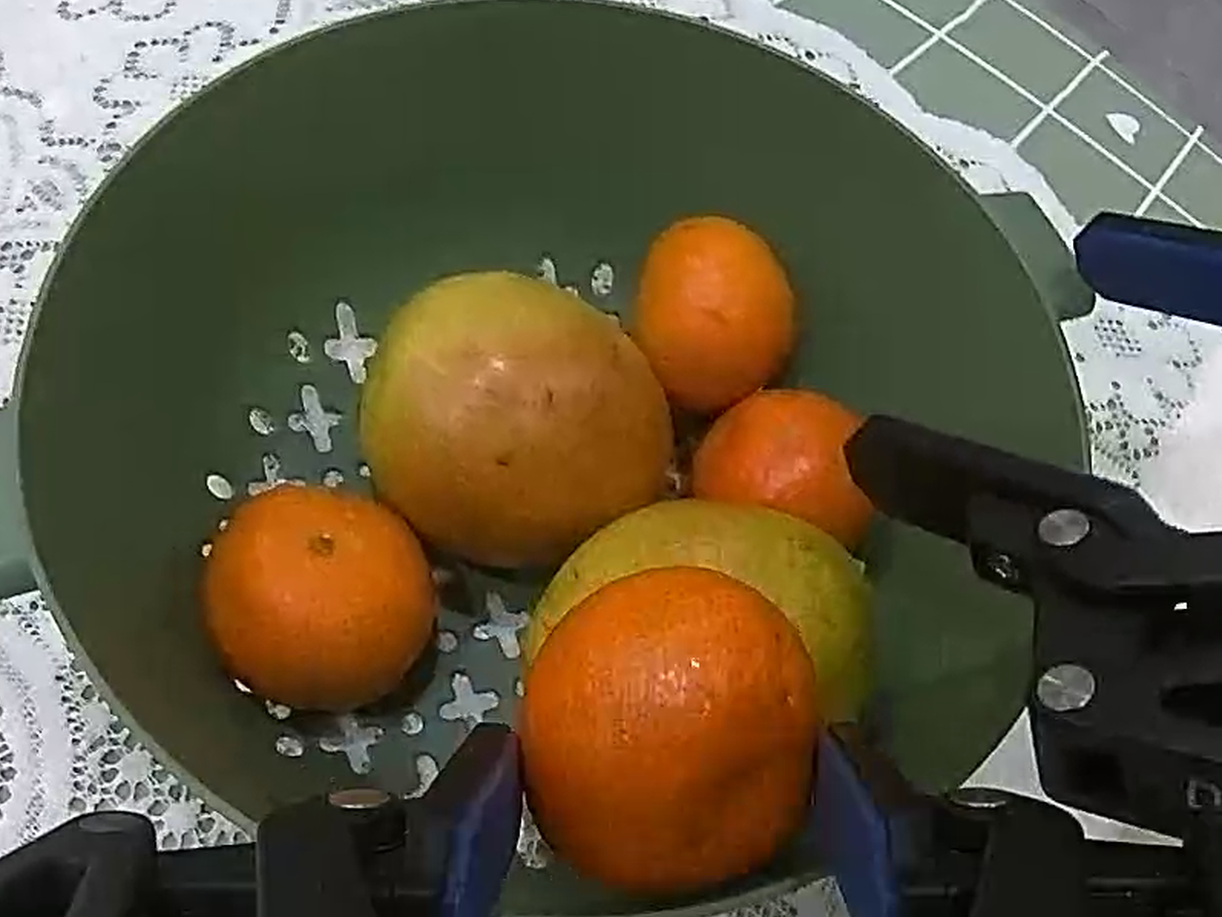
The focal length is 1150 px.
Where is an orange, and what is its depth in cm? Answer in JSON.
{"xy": [670, 704], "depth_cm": 13.9}
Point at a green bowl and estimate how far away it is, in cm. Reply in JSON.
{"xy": [371, 158], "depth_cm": 24.7}
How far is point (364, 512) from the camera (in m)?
0.221
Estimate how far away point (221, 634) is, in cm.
20.7
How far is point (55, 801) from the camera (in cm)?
21.0
